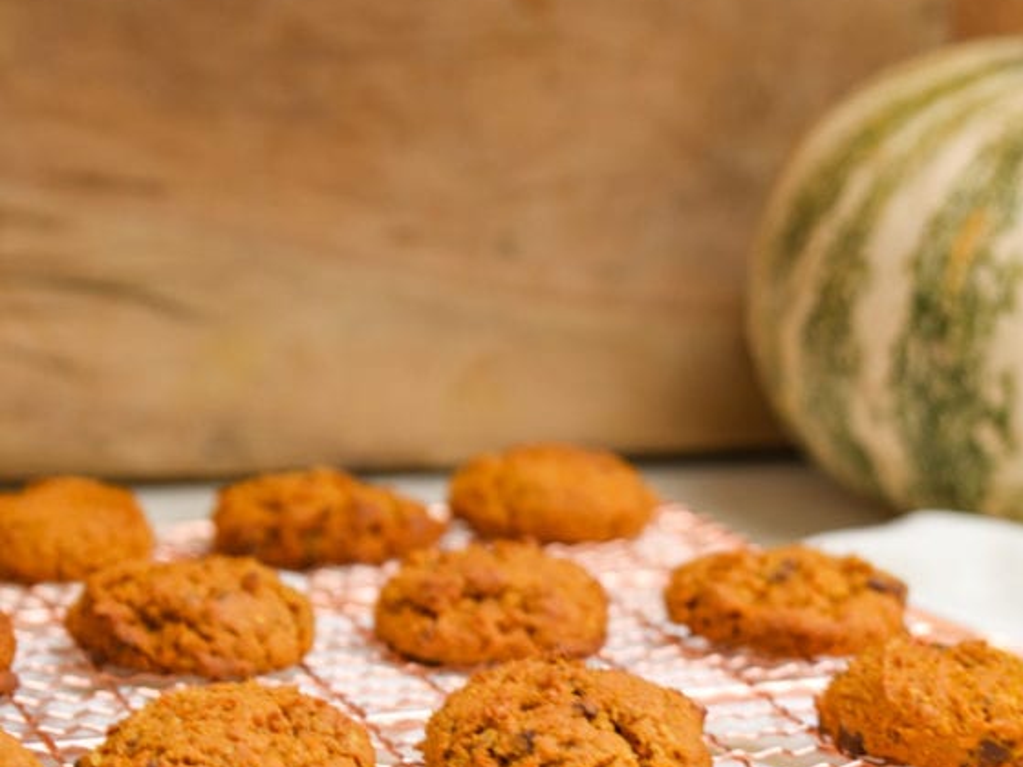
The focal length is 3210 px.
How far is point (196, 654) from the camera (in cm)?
82.4
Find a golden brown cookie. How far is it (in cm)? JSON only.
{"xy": [233, 764], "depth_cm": 70.6}
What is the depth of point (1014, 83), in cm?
105.4
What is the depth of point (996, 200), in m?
1.018
